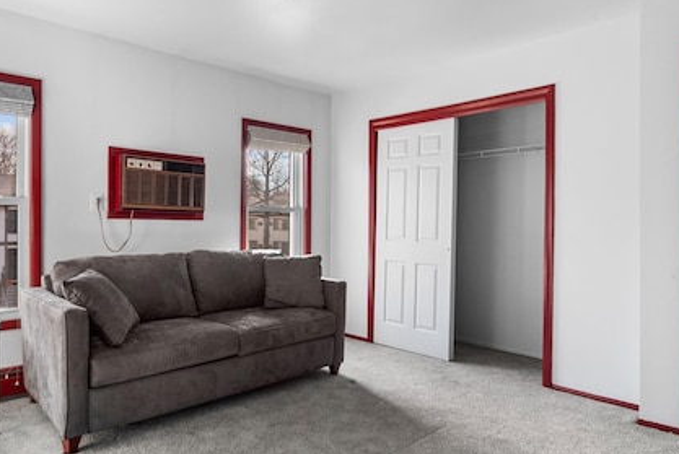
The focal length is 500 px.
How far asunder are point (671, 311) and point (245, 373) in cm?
252

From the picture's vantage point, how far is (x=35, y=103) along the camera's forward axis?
3150 mm

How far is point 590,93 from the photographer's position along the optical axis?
366 centimetres

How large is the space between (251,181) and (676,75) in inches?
127

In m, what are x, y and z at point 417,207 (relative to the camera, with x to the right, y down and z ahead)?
(0.69, -0.17, 4.69)

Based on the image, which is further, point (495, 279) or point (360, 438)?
point (495, 279)

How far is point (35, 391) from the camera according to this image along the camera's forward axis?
275 centimetres

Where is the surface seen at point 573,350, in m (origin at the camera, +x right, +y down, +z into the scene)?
(1.63, 0.88, 3.72)

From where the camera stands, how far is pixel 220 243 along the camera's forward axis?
4347 mm

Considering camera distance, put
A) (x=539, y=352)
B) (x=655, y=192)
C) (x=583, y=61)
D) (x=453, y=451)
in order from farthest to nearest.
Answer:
(x=539, y=352) > (x=583, y=61) > (x=655, y=192) > (x=453, y=451)

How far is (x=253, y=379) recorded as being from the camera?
318 centimetres

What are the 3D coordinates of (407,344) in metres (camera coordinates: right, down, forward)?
(0.61, 1.09, 4.72)

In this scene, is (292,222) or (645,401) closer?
(645,401)

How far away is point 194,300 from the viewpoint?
3555mm

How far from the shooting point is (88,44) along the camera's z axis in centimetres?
344

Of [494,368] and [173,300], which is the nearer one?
[173,300]

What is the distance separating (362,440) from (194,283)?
5.51 feet

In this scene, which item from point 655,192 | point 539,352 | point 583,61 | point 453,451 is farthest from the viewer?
point 539,352

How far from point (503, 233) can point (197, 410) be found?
10.9 ft

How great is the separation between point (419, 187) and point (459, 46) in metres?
1.26

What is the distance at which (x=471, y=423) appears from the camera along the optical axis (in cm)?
301

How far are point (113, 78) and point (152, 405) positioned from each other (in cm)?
240

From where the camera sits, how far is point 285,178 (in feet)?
16.6
